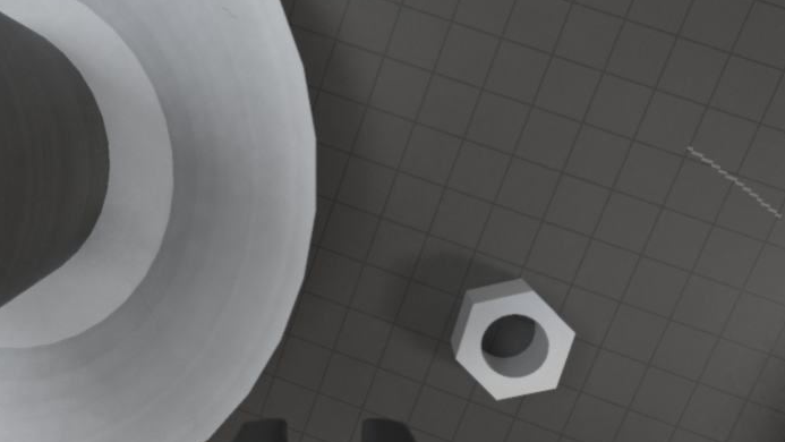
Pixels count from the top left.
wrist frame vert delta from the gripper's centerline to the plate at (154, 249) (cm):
0.3 up
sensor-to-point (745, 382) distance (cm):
11.3
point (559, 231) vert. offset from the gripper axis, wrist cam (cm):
0.8 up
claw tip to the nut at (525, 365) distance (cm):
5.1
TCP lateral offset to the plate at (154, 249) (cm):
3.5 left
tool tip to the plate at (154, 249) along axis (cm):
4.7
